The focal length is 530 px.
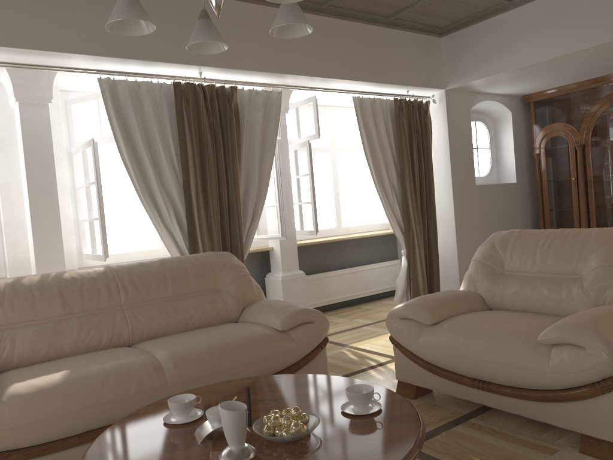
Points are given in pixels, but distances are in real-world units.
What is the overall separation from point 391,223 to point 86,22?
334cm

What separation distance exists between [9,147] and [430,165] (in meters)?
3.95

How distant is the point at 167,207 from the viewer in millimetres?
4071

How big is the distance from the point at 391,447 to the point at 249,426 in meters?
0.44

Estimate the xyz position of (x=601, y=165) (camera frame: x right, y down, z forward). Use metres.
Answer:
(3.27, -0.72, 5.88)

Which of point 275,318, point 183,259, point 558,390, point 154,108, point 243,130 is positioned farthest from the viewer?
point 243,130

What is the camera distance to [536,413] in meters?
2.44

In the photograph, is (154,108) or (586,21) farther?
(586,21)

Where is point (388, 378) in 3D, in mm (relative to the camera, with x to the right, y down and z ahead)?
(531, 962, 3448)

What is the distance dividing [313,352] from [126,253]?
7.59 feet

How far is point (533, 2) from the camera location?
15.9ft

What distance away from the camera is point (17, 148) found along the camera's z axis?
4.13 metres

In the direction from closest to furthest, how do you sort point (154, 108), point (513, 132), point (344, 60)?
point (154, 108), point (344, 60), point (513, 132)

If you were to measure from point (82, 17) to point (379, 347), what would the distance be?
3212mm

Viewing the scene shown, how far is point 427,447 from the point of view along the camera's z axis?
244cm

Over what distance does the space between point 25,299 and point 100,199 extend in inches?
49.6

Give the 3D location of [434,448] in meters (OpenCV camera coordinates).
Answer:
(0.58, 1.00, 2.43)

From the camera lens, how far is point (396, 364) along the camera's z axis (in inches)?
124

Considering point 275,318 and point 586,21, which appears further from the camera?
point 586,21

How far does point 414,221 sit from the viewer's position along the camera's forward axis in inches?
215

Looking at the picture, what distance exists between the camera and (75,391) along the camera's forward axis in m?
2.38

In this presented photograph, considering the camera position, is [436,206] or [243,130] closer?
[243,130]

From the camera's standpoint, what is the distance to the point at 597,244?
9.11 feet
